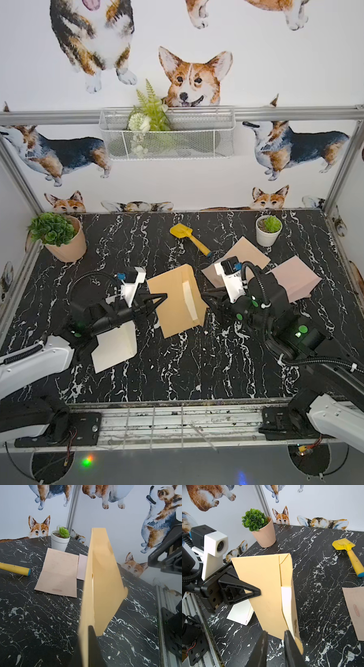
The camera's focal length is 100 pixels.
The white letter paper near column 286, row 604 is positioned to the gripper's right.
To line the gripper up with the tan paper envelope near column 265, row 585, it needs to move two centimetres to the left.
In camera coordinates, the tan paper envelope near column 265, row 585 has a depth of seventeen centimetres.
